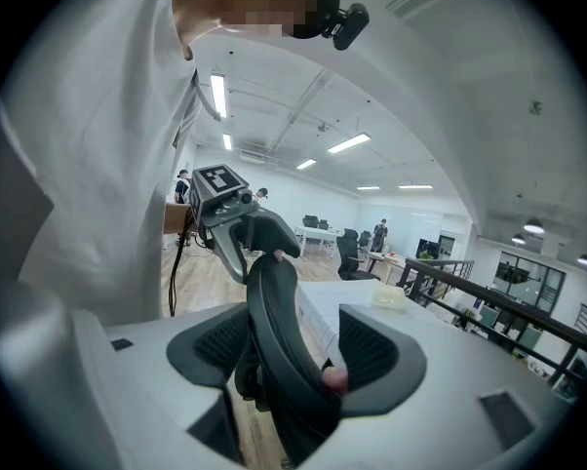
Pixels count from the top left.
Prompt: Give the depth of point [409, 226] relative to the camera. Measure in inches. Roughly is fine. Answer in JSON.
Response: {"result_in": 163}

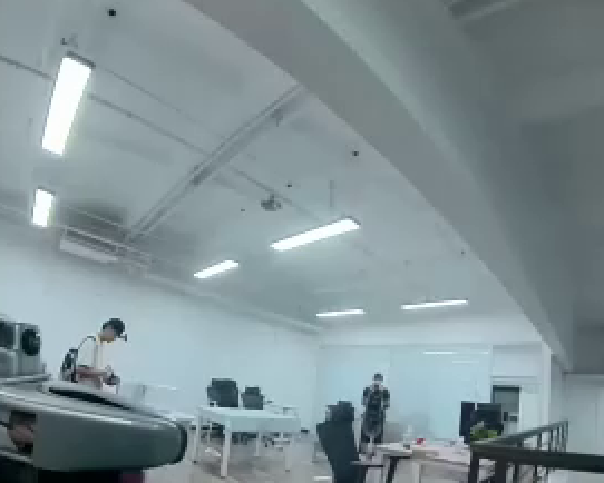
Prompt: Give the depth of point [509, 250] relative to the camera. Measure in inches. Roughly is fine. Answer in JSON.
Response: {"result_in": 74}

